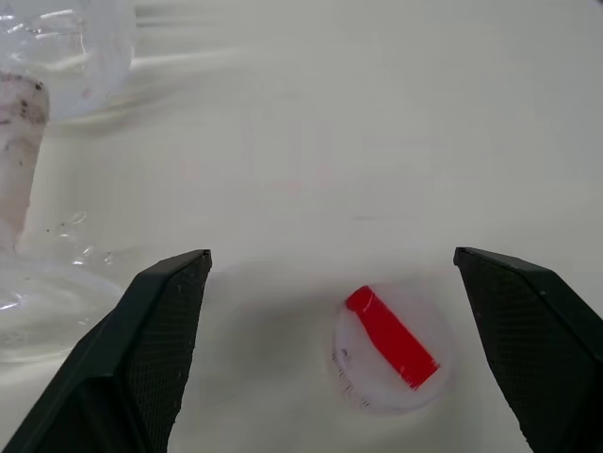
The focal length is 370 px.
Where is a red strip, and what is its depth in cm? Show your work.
Pixel: (397, 343)
Edges: (353, 293), (426, 378)
Apparent size = √((426 − 353)² + (378 − 293)²) = 112 px
Actual size ≈ 3.4 cm
Distance = focal length × actual size ÷ apparent size = 370 × 3.4 ÷ 112 = 11.2 cm
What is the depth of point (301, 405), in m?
0.106
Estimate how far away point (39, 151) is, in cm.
14.1
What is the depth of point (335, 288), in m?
0.130
